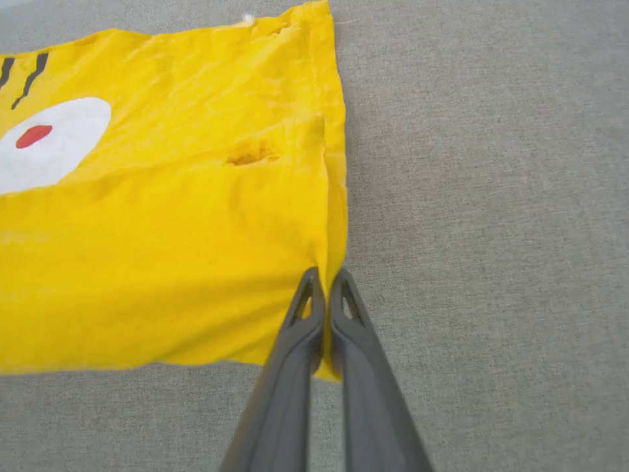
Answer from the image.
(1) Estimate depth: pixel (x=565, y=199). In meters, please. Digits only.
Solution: 0.169
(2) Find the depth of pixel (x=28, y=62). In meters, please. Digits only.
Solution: 0.233
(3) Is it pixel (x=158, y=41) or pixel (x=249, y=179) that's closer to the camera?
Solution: pixel (x=249, y=179)
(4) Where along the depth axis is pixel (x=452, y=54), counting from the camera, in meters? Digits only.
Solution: 0.207
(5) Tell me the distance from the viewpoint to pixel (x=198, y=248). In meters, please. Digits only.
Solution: 0.140
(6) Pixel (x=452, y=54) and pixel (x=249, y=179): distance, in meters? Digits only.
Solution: 0.166
